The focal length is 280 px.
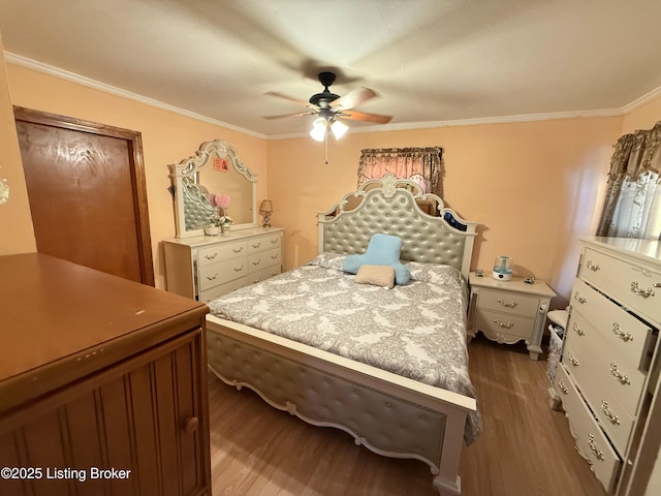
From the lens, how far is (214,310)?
205 cm

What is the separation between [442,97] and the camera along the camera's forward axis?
7.82 ft

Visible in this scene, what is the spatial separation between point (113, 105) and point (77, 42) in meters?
0.84

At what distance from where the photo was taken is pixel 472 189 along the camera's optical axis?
310 cm

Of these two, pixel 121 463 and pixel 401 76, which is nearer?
pixel 121 463

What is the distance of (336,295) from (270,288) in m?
0.59

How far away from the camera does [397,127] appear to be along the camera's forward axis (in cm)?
330

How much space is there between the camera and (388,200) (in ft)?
10.9

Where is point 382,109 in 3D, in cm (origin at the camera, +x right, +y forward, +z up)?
(51, 273, 135)

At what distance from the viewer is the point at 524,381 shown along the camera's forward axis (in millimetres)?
2305

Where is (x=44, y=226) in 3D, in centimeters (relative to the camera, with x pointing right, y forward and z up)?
(-222, 218, 16)

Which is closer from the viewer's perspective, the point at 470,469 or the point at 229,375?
the point at 470,469

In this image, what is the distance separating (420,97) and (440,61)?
0.66 m

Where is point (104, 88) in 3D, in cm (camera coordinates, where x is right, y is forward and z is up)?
(-188, 234, 133)

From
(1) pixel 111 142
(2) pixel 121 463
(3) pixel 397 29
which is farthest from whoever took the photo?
(1) pixel 111 142

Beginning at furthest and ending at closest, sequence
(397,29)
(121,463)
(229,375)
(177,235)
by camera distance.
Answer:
(177,235), (229,375), (397,29), (121,463)

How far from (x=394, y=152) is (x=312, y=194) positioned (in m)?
1.25

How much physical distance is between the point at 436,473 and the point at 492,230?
246cm

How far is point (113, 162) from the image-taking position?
2523mm

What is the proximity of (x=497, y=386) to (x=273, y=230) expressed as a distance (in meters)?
3.01

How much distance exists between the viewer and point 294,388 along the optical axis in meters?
1.73

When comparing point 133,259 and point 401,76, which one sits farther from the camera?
point 133,259

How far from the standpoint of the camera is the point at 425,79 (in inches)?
80.1
